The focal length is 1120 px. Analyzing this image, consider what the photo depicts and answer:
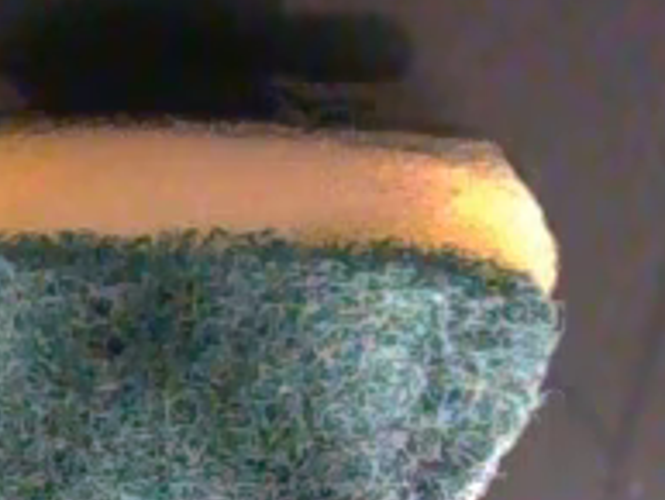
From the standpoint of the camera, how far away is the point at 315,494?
0.086 meters

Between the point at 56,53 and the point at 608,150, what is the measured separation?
5.1cm

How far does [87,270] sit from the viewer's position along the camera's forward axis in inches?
3.03

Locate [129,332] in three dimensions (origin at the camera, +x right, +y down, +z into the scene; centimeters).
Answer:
(-1.5, 0.6, 7.9)

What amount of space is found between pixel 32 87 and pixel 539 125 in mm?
46

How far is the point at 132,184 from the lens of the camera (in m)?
0.082

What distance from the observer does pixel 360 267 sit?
0.264 feet

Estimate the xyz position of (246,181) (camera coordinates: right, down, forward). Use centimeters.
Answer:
(-0.7, -0.5, 8.4)

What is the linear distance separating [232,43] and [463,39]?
2.0 cm

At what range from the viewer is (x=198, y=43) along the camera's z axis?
0.322 ft

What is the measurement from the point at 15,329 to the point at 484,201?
36 mm

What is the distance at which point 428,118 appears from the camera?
0.104 metres

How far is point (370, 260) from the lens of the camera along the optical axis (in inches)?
3.18

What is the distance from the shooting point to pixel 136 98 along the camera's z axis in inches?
3.90

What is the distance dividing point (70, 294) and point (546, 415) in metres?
0.059

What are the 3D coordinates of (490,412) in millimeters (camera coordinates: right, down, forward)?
(11, 12, 86)

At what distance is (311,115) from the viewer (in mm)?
102

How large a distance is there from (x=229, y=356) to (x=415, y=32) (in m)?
0.036
